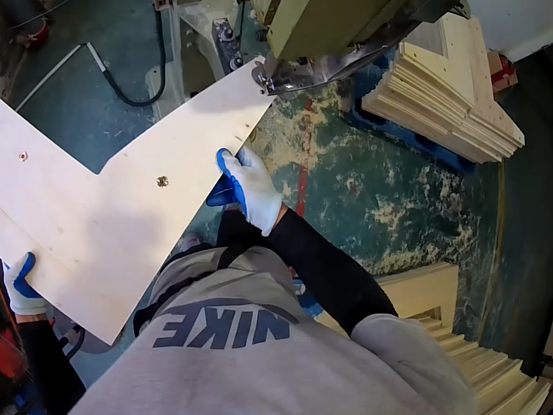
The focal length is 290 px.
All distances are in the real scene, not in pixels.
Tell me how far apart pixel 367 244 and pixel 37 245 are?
63.35 inches

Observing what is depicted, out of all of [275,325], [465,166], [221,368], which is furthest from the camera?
[465,166]

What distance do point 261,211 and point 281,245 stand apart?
0.063 m

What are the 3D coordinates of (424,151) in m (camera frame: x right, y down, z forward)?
(1.043, -0.373, 1.782)

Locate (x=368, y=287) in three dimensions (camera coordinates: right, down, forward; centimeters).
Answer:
(14.1, 11.8, 40.5)

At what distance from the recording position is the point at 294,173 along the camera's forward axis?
1.527m

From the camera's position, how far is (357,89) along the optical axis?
1584 millimetres

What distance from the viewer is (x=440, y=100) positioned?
121.5cm

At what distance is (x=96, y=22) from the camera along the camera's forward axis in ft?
3.973

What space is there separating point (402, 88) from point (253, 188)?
45.94 inches

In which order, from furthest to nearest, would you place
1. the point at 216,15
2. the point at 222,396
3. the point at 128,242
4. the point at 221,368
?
the point at 216,15
the point at 128,242
the point at 221,368
the point at 222,396

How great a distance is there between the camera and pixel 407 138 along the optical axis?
5.479ft

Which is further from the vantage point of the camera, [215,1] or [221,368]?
[215,1]

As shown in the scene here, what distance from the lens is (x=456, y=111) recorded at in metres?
1.267

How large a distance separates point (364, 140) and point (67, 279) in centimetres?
166.1

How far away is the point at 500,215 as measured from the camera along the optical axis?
2.053m

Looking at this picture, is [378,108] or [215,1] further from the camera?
[378,108]

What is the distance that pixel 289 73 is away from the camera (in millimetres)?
421

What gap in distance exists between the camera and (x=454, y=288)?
1.439 meters

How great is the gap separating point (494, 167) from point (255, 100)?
2.655m

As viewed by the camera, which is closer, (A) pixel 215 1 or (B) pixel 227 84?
(B) pixel 227 84

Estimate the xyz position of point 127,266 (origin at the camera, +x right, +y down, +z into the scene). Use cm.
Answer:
(-21.7, 8.9, 37.4)

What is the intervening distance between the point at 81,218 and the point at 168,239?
14.0 centimetres
